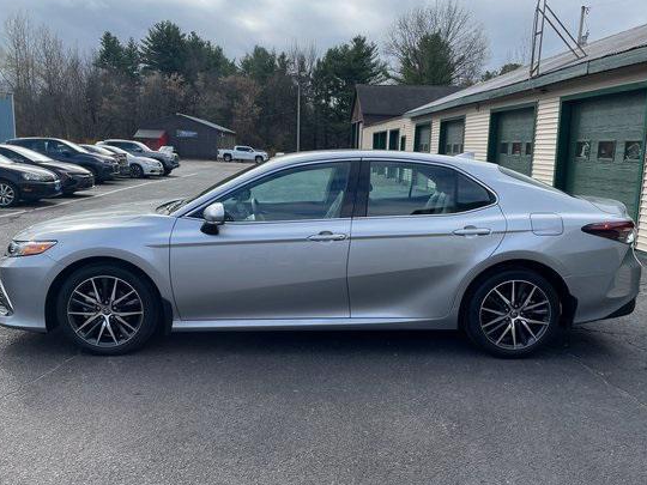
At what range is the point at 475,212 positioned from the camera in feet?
14.5

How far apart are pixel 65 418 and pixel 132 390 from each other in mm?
482

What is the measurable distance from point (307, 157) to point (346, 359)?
1.61 m

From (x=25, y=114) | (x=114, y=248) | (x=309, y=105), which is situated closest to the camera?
(x=114, y=248)

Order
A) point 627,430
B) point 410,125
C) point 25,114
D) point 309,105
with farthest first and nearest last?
point 309,105 > point 25,114 > point 410,125 > point 627,430

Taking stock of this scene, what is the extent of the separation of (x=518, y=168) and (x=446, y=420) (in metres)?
11.8

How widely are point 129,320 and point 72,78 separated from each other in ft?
213

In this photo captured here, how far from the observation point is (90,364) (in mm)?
4189

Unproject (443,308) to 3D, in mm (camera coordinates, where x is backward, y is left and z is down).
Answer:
(-4372, -912, 500)

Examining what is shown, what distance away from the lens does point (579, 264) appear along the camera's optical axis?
14.3 ft

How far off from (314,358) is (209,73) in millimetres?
74694

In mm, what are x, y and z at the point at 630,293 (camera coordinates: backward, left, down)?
(-4518, -2391, 402)

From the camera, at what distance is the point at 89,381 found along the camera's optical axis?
3.89 metres

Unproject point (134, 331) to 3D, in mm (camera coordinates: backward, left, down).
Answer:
(-4333, 1434, 673)

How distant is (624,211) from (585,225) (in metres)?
0.63

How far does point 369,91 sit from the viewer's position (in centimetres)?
4766

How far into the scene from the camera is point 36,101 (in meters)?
58.9

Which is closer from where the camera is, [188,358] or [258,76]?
[188,358]

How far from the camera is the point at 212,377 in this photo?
4003mm

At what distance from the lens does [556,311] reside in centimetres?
443

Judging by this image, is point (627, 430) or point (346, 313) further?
point (346, 313)

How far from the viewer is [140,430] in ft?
10.6

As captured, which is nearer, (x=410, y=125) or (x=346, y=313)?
(x=346, y=313)
